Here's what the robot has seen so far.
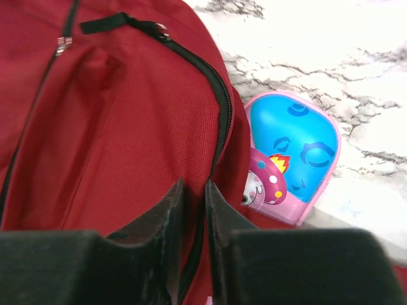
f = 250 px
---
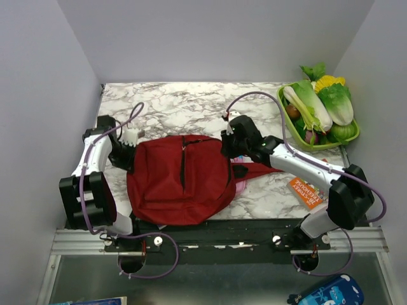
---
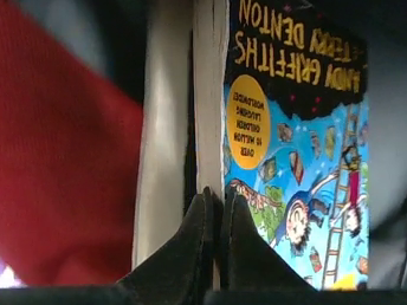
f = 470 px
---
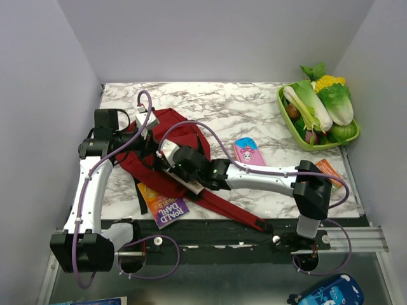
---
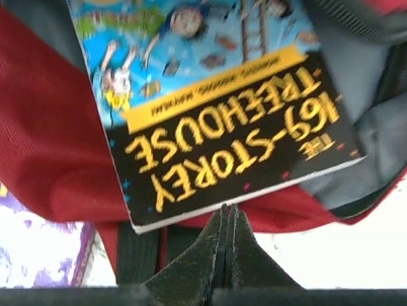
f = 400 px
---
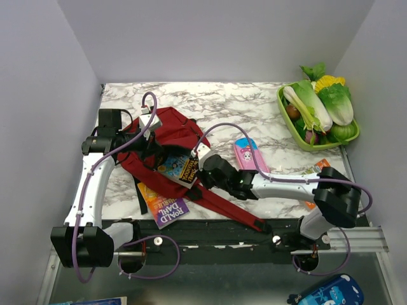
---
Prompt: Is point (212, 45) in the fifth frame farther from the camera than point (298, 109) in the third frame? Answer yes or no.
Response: yes

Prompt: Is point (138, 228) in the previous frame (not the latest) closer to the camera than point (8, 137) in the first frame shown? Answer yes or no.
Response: yes

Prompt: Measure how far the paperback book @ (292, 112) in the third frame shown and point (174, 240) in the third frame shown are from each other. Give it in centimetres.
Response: 8.8 cm

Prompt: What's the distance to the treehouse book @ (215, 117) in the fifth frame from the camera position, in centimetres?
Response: 20.5 cm

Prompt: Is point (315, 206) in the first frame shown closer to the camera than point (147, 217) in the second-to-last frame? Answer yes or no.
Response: no

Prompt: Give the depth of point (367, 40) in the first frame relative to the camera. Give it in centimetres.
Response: 23.0 cm

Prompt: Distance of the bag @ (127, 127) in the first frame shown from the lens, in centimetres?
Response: 21.3 cm

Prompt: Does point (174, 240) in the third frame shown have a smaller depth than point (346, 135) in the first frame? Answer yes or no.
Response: yes

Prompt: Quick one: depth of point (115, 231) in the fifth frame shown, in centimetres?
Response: 24.0 cm

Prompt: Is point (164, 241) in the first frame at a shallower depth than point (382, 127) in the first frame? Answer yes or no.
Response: yes

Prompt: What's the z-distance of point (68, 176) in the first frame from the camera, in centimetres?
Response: 22.9 cm

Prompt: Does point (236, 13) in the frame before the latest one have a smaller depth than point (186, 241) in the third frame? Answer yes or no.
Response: no

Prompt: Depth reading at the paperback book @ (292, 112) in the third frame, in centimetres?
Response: 17.5 cm

